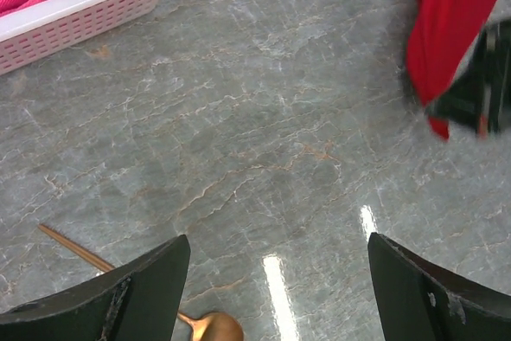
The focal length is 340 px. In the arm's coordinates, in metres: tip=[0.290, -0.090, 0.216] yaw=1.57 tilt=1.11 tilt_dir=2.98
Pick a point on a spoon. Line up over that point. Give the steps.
Spoon: pixel (218, 335)
Where the gripper would land: (216, 258)
Offset right in the image: about 0.002 m
Offset up in the image: about -0.070 m
Image right, in the arm's axes = (cos(yaw), sin(yaw)) = (cos(1.57), sin(1.57)) = (0.001, 1.000)
Image up, in the arm's axes = (-sin(yaw), cos(yaw)) = (-1.000, 0.001)
Move = offset right * image right + offset up * image up = 0.002 * (0.001, 1.000) + (-0.070) * (-1.000, 0.001) = (0.070, 0.002) m
Target = tip + move = (0.290, -0.090) + (0.070, 0.002) = (0.360, -0.088) m
Length of the move = sqrt(0.070^2 + 0.002^2) = 0.070 m
Lined up to begin with (within 0.02 m)? 0.070 >= 0.02, so no
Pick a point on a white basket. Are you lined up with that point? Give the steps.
White basket: pixel (89, 16)
Where the gripper would land: (216, 258)
Offset right in the image: about -0.122 m
Offset up in the image: about 0.195 m
Image right, in the arm's axes = (cos(yaw), sin(yaw)) = (cos(1.57), sin(1.57)) = (0.001, 1.000)
Image up, in the arm's axes = (-sin(yaw), cos(yaw)) = (-1.000, 0.001)
Move = offset right * image right + offset up * image up = -0.122 * (0.001, 1.000) + 0.195 * (-1.000, 0.001) = (-0.195, -0.122) m
Target = tip + move = (0.290, -0.090) + (-0.195, -0.122) = (0.095, -0.212) m
Length of the move = sqrt((-0.195)^2 + (-0.122)^2) = 0.230 m
Lined up (within 0.02 m)? 0.230 >= 0.02, so no
